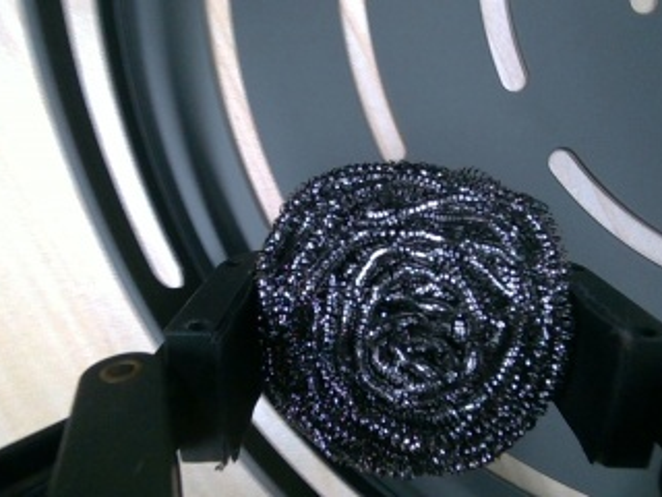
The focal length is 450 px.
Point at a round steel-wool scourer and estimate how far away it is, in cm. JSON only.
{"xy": [416, 322], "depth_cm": 6.3}
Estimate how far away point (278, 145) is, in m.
0.137
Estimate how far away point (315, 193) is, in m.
0.075
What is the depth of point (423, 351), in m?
0.063
